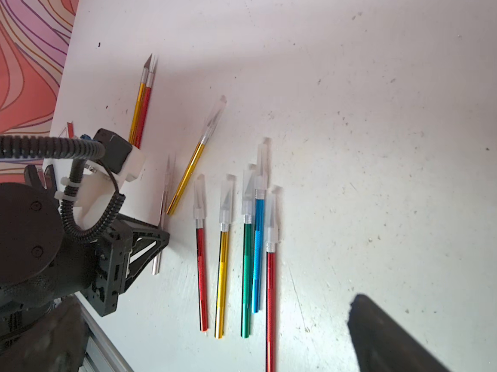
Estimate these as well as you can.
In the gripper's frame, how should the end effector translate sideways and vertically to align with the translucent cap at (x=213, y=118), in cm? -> To center the translucent cap at (x=213, y=118) on the tool axis, the gripper moves 0.8 centimeters to the left and 3.4 centimeters down.
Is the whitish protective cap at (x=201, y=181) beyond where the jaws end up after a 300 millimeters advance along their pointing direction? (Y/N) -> N
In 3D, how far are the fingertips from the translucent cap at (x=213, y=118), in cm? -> Straight-line range from the fingertips to the translucent cap at (x=213, y=118): 25.4 centimeters.
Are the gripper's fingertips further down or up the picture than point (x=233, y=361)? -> In the picture, the gripper's fingertips appear further up.
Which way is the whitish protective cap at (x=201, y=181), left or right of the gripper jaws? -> Relative to the end effector, the whitish protective cap at (x=201, y=181) falls on the left.
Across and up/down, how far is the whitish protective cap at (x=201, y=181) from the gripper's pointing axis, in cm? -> Aligning the claw with the whitish protective cap at (x=201, y=181) in the gripper's own frame takes 2.1 centimeters to the left and 9.3 centimeters down.
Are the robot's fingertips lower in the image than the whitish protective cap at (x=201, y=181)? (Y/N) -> Y.
